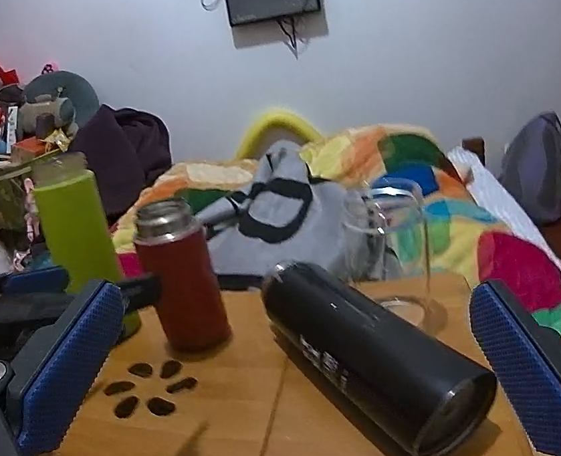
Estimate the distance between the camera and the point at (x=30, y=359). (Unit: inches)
3.1 inches.
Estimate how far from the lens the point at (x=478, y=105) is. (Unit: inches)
65.7 inches.
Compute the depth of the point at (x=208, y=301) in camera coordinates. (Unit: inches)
13.6 inches.
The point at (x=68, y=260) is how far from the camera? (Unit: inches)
13.5 inches.
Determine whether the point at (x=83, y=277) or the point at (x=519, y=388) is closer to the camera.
The point at (x=519, y=388).
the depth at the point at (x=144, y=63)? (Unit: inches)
70.6 inches.
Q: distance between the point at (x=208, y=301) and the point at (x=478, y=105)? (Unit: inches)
68.6 inches.
